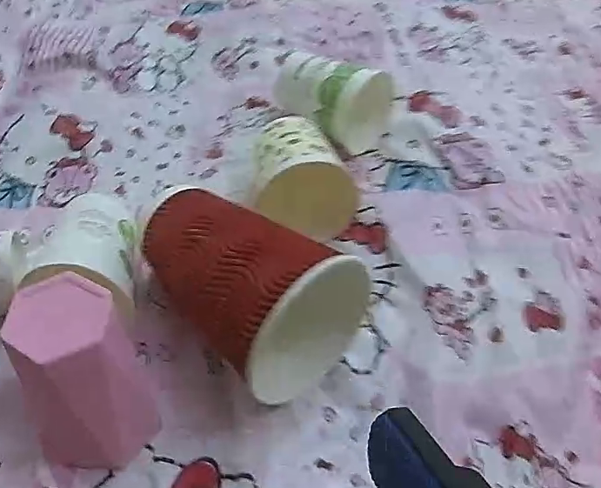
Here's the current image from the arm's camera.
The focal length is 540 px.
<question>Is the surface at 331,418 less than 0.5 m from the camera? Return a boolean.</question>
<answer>True</answer>
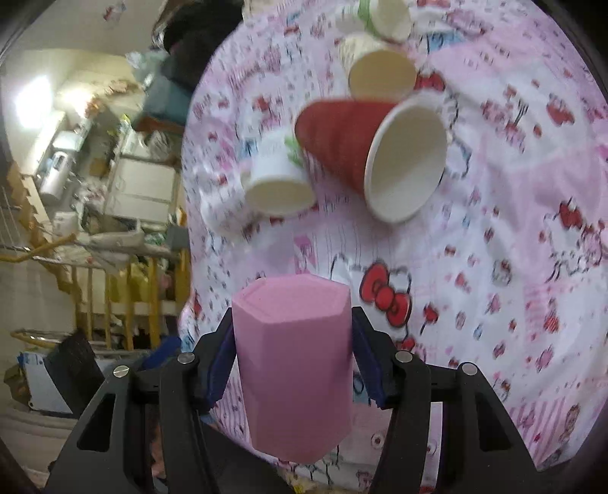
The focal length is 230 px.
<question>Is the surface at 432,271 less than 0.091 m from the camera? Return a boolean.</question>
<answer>False</answer>
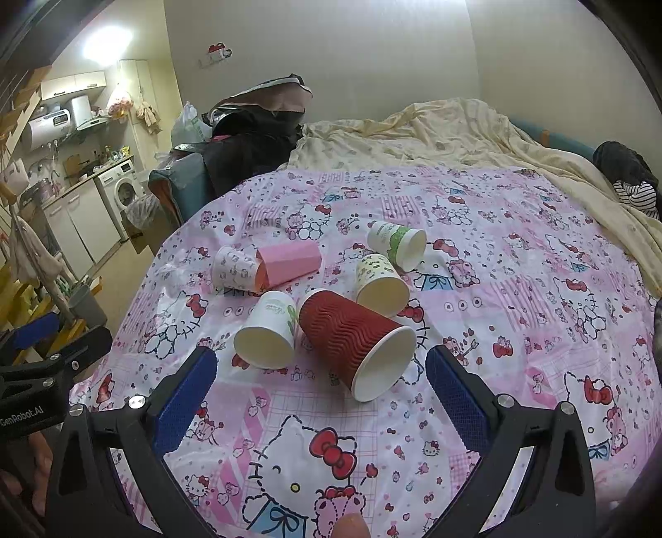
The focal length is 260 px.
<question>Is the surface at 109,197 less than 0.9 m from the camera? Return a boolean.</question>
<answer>False</answer>
